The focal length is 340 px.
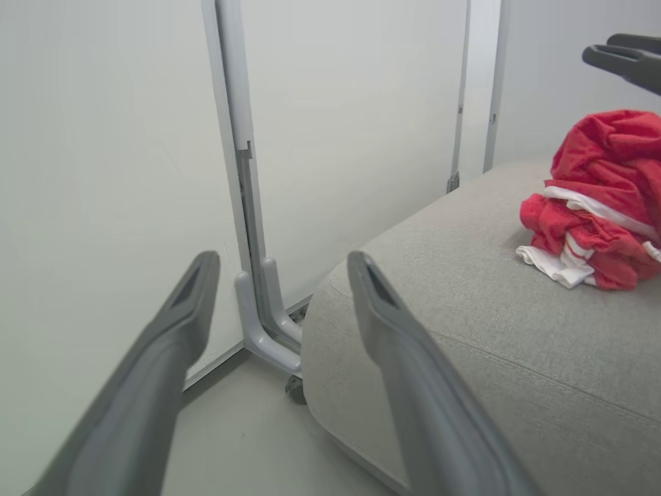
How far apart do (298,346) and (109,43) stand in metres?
0.644

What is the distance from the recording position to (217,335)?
668 mm

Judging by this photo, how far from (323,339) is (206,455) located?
1.134 ft

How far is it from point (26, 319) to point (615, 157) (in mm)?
724

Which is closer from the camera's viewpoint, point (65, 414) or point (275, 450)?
point (65, 414)

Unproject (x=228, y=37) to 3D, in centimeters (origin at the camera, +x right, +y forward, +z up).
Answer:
(-17.3, 54.2, 36.1)

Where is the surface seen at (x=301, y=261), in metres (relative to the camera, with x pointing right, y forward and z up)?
(-0.071, 0.840, -0.033)

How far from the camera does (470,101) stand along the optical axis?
1.348 metres

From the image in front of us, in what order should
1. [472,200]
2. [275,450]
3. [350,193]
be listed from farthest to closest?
[350,193] → [472,200] → [275,450]

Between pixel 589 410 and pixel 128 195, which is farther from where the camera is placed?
pixel 128 195

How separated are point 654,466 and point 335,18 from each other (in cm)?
84.2

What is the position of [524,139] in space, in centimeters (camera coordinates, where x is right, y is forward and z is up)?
(71.3, 129.1, 40.2)

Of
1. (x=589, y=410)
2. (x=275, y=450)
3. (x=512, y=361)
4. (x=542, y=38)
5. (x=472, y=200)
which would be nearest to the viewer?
(x=589, y=410)

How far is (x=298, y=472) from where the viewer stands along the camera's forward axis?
555 mm

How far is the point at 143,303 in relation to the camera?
52.6 centimetres

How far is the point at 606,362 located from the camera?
29.7 centimetres

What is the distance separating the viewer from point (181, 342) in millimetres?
73

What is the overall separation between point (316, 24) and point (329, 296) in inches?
22.80

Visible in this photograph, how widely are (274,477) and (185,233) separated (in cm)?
43.3

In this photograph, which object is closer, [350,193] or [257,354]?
[257,354]

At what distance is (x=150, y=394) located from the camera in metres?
0.060

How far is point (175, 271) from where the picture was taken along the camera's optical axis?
56.0 cm

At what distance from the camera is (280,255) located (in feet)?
2.541
